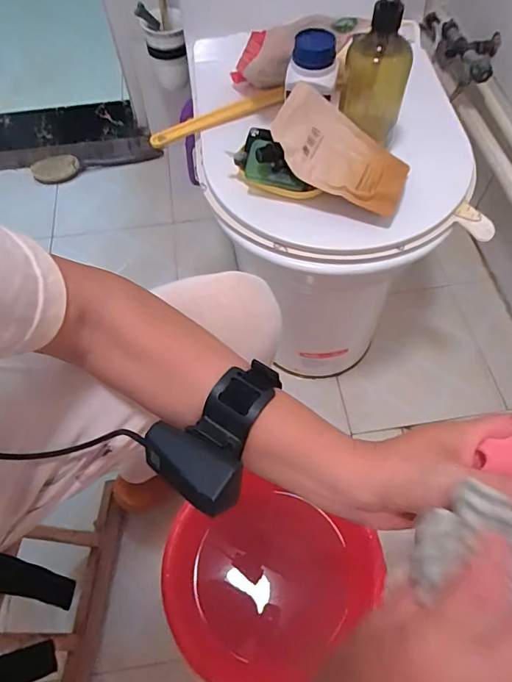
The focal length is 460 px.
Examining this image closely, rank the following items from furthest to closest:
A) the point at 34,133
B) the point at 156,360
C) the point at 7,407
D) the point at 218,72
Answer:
the point at 34,133
the point at 218,72
the point at 7,407
the point at 156,360

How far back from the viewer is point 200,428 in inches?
12.05

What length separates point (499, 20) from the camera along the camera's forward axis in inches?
40.53

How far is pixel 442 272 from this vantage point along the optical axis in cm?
102.1

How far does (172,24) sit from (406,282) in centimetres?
74.6

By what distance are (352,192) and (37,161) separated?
97.6 centimetres

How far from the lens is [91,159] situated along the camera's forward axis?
1.20 meters

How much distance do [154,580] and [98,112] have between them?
115.1 centimetres

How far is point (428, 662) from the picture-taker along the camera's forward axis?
8.15 inches

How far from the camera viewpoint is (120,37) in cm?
101.6

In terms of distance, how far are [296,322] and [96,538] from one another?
0.48 metres

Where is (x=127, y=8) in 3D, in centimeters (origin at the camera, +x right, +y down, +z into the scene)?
(-26.4, -68.5, 94.4)

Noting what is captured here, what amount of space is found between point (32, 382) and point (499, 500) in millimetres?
360

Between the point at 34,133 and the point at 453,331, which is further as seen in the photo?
the point at 34,133

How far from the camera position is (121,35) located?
3.314 ft

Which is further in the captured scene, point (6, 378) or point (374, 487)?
point (6, 378)

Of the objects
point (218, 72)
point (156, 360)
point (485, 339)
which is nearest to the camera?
point (156, 360)

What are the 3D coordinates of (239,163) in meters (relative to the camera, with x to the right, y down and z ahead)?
(-0.020, -0.218, 0.563)

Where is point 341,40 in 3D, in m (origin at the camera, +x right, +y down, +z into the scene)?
(0.110, -0.385, 0.588)

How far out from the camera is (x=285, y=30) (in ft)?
1.76

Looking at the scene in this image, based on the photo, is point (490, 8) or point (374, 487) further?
point (490, 8)

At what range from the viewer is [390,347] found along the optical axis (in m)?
0.97

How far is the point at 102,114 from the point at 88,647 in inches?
47.85
